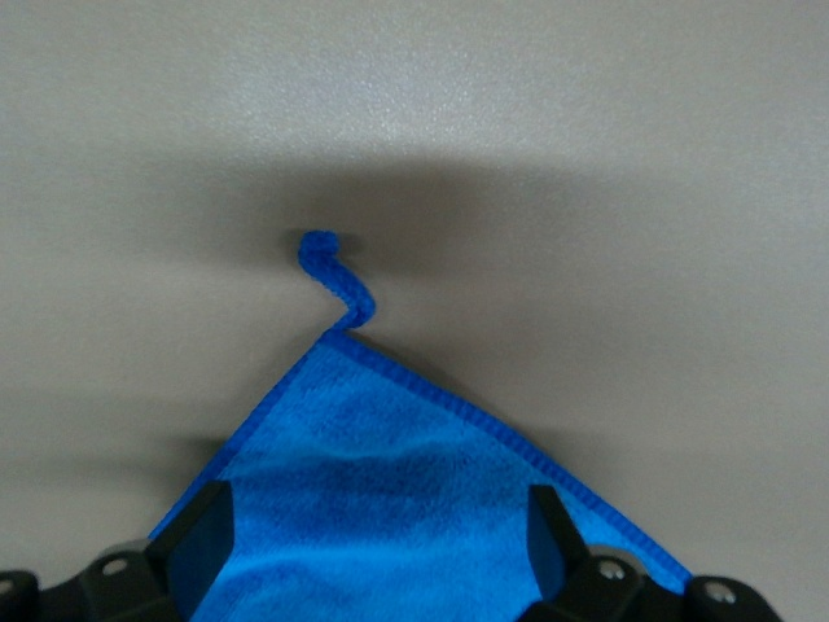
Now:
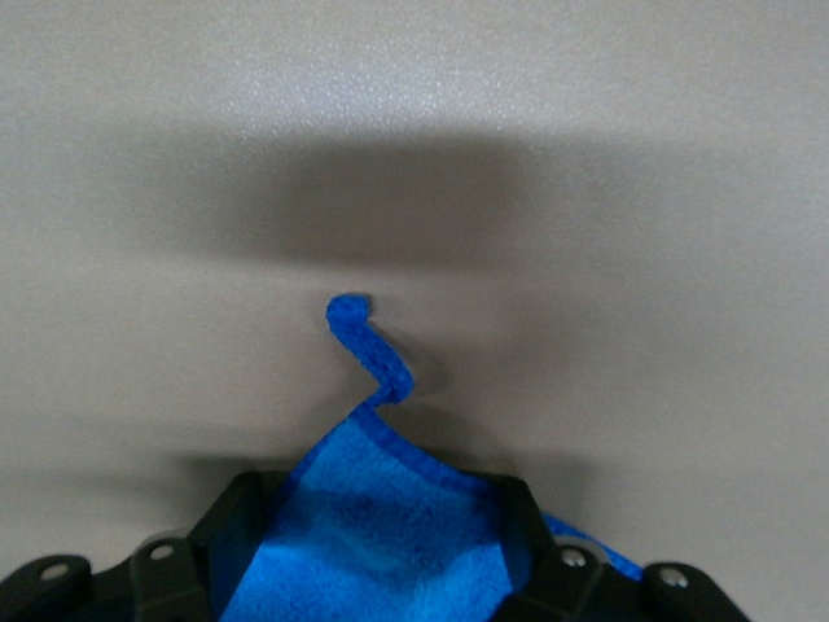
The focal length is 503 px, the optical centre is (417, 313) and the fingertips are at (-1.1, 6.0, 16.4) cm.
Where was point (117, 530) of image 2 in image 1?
[111, 511]
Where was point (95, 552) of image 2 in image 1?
[86, 536]
